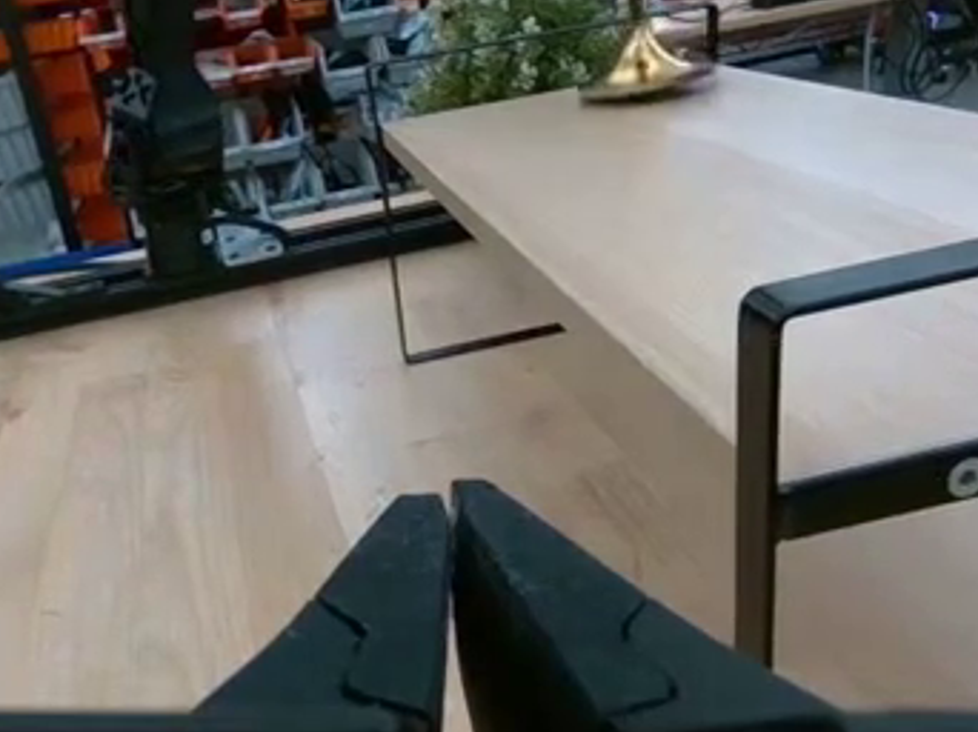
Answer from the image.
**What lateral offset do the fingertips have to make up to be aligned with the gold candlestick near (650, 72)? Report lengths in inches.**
5.4in to the right

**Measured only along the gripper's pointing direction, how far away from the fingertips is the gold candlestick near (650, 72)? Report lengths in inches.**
15.6in

